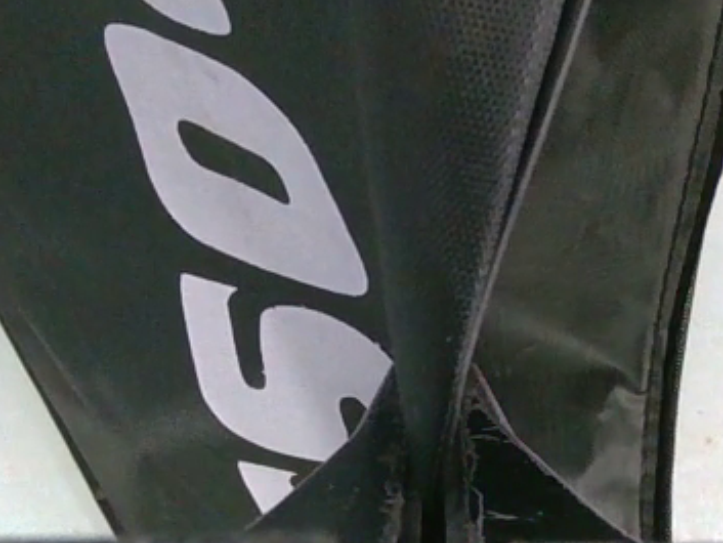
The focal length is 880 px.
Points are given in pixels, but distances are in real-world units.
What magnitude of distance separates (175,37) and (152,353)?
7.8 cm

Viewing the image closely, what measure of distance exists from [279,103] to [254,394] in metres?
0.08

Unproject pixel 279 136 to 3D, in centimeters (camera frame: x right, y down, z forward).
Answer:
(-2.0, -3.3, 22.0)

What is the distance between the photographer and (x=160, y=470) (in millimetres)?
235

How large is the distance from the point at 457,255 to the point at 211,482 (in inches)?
6.17

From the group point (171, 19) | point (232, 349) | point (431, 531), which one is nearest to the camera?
point (431, 531)

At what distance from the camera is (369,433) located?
107 millimetres

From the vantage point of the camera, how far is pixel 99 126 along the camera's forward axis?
216 mm

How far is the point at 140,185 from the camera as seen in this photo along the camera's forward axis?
220 mm

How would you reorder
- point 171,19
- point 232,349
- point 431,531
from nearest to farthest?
point 431,531, point 171,19, point 232,349

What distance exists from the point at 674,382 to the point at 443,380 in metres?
0.20

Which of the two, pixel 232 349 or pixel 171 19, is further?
pixel 232 349

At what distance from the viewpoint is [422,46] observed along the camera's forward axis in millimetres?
100

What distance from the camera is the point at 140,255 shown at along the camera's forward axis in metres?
0.22

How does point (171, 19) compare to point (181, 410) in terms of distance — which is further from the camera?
point (181, 410)

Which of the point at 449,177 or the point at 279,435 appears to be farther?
the point at 279,435

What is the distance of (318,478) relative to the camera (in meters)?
0.09

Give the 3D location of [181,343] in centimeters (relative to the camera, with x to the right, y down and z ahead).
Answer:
(-4.5, 1.8, 23.0)

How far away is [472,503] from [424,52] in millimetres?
50

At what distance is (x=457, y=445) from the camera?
102 millimetres

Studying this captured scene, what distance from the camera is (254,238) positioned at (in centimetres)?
22.7

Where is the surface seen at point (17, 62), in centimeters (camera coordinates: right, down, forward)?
(-7.8, -4.8, 20.9)

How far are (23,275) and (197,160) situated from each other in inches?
1.93
